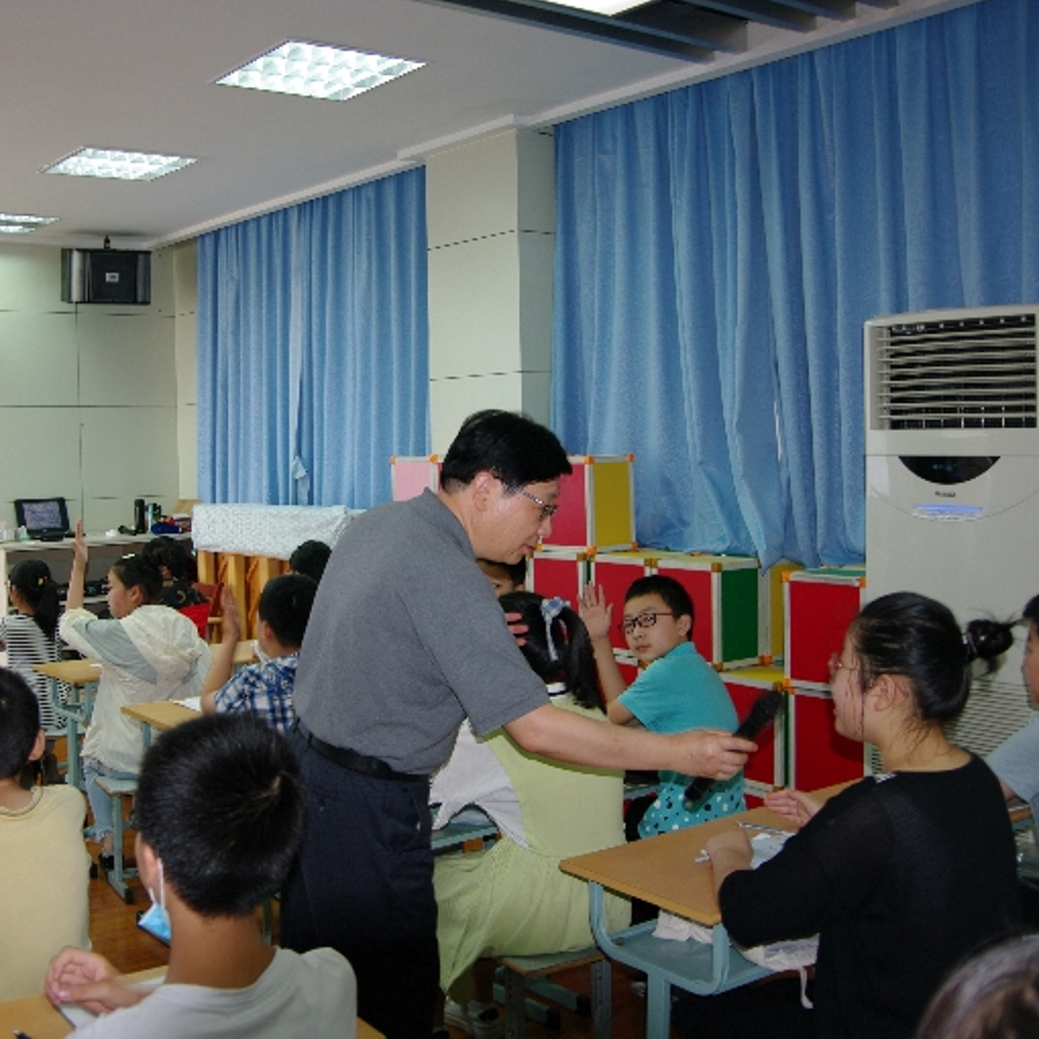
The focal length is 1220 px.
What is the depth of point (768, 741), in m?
2.10
